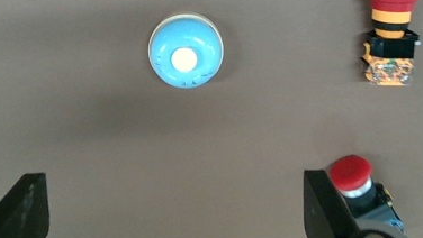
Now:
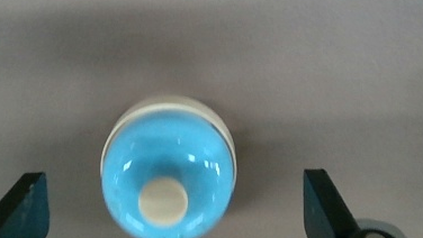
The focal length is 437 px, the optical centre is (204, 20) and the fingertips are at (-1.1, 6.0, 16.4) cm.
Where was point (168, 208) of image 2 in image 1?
[187, 64]
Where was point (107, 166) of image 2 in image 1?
[153, 47]
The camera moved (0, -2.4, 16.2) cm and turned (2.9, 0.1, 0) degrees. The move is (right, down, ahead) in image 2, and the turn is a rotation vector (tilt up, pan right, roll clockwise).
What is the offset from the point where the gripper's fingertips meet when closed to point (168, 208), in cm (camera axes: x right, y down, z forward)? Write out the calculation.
In image 1: (187, 64)
Lens distortion: small
Without the rotation = (187, 64) rotated by (-2.9, -0.1, 0) degrees = (186, 86)
Parallax in y = 86 - 208 = -122 px
Pixels from centre = 86 - 20 = 66 px
Depth = (focal length * move down - pixels from centre * move ahead) / parallax = (437 * (-2.4) - 66 * 16.2) / (-122) = (-1048.8 - 1069.2) / (-122) = -2118 / (-122) = 17.4 cm
Right of the camera = (x - centre x) * depth / focal length = (168 - 204) * 17.4 / 437 = -1.4 cm
Down from the camera = (y - centre y) * depth / focal length = (208 - 20) * 17.4 / 437 = 7.5 cm
From the fingertips = (right, down, depth) - fingertips = (-1.4, 7.5, 17.4) - (-1.1, 6.0, 16.4) = (-0.3, 1.5, 1.0) cm
Between the fingers? maybe
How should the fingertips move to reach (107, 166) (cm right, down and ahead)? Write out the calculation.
In image 1: (153, 47)
Lens distortion: small
Without the rotation = (153, 47) rotated by (-2.9, -0.1, 0) degrees = (152, 69)
Parallax in y = 69 - 166 = -97 px
Pixels from centre = 69 - 20 = 49 px
Depth = (focal length * move down - pixels from centre * move ahead) / parallax = (437 * (-2.4) - 49 * 16.2) / (-97) = (-1048.8 - 793.8) / (-97) = -1842.6 / (-97) = 19.0 cm
Right of the camera = (x - centre x) * depth / focal length = (107 - 204) * 19.0 / 437 = -4.2 cm
Down from the camera = (y - centre y) * depth / focal length = (166 - 20) * 19.0 / 437 = 6.3 cm
From the fingertips = (right, down, depth) - fingertips = (-4.2, 6.3, 19.0) - (-1.1, 6.0, 16.4) = (-3.1, 0.3, 2.6) cm
Between the fingers? no
